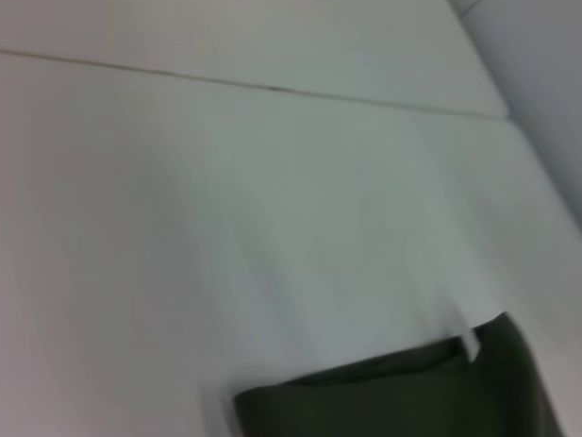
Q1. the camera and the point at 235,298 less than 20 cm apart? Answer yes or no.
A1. No

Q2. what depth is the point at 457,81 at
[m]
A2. It's about 0.760 m away.

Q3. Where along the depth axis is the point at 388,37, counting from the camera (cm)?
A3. Somewhere near 67.7 cm.

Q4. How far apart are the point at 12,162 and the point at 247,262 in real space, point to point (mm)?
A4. Just about 145 mm.

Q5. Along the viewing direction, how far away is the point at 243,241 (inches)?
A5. The depth is 14.6 in.

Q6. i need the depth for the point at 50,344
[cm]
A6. About 26.3 cm.

